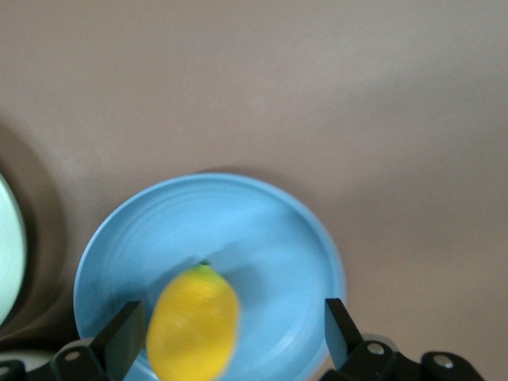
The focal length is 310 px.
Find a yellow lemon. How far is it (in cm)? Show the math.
Pixel: (193, 321)
Edge pixels: (150, 322), (237, 322)
Apparent span = 237 − 150 = 87 px
Physical span ≈ 5.9 cm
Depth = focal length × physical span / apparent span = 310 × 5.9 / 87 = 21.0 cm
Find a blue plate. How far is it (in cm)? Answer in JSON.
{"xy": [261, 229], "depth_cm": 23.3}
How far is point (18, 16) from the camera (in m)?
0.20
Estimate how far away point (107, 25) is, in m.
0.20
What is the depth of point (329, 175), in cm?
23.5
